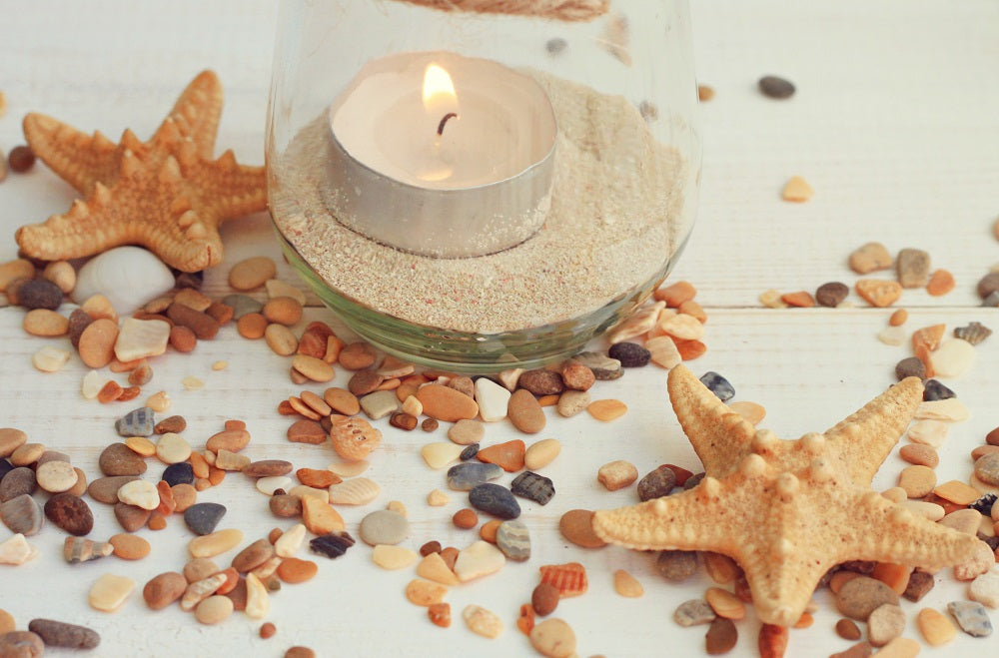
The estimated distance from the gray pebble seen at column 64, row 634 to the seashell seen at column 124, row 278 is 7.9 cm.
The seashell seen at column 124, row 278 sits 35.2 cm from the camera.
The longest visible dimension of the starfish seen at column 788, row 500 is 5.8 cm.
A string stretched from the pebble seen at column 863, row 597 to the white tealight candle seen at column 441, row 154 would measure 10.3 cm.
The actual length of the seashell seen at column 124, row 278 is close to 1.7 cm.
